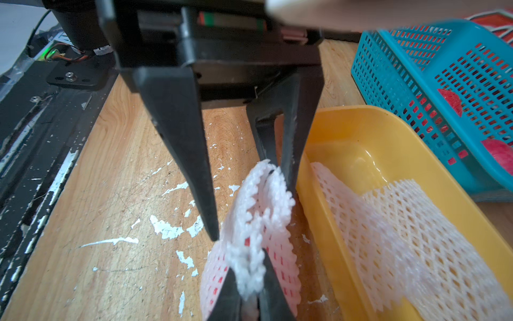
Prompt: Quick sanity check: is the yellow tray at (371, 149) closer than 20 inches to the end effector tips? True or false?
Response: true

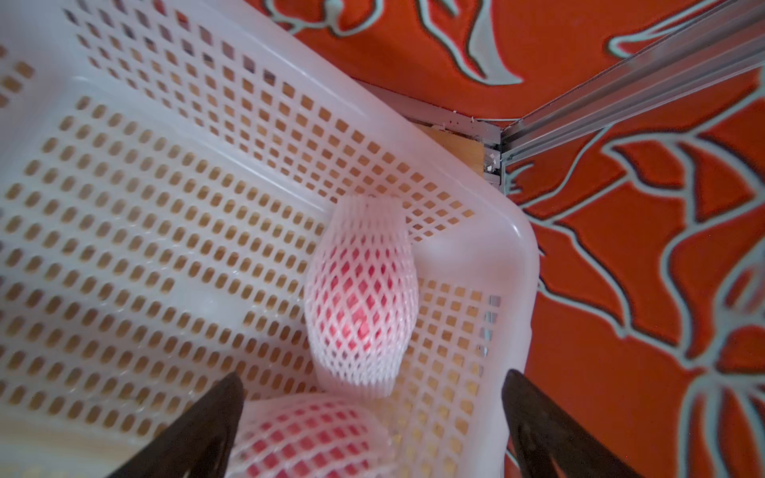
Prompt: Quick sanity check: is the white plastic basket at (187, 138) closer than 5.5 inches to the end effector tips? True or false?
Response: false

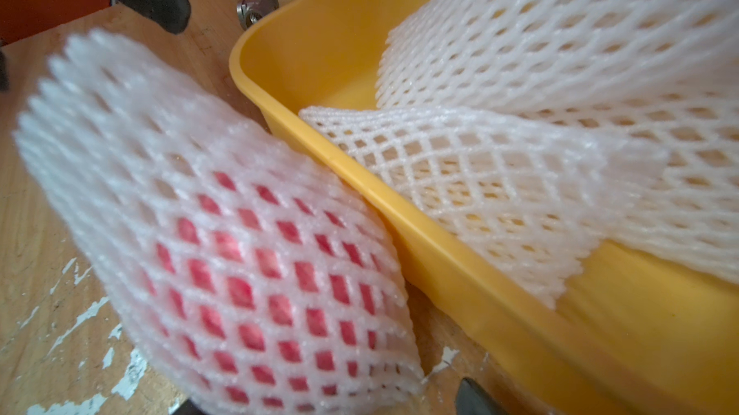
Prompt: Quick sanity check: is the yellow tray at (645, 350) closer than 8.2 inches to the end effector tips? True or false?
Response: true

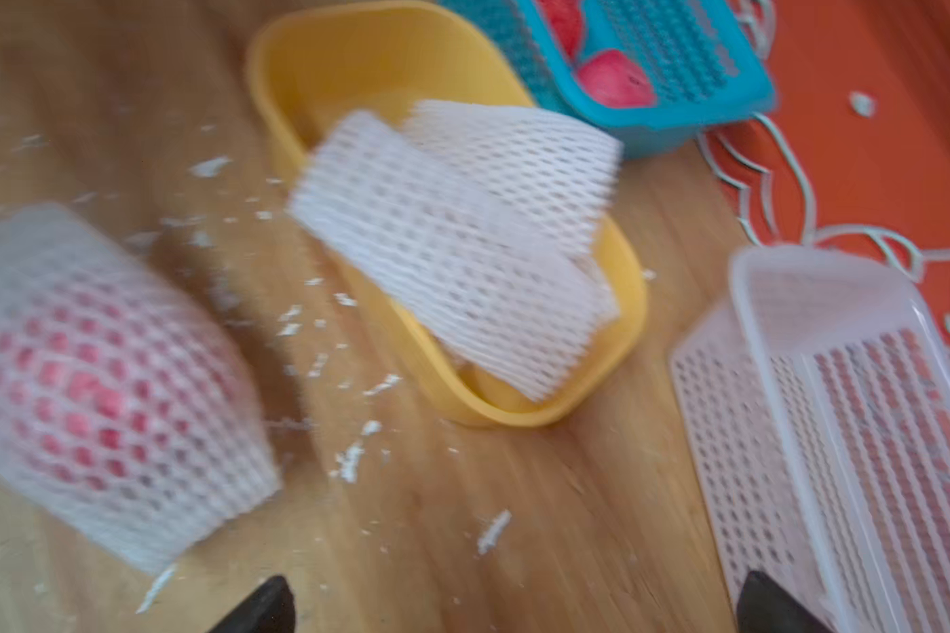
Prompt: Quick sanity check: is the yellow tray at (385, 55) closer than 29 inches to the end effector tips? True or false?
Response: true

